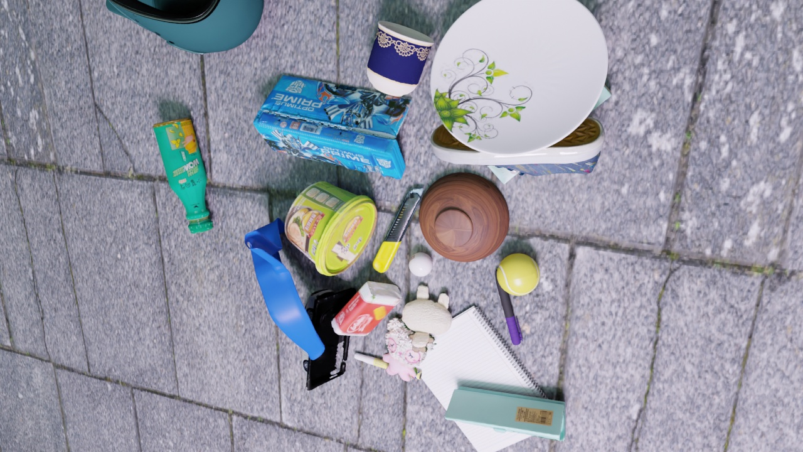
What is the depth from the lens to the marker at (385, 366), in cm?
105.6
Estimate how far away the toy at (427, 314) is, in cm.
97.8
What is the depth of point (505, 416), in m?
0.907
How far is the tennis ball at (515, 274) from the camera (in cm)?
89.0
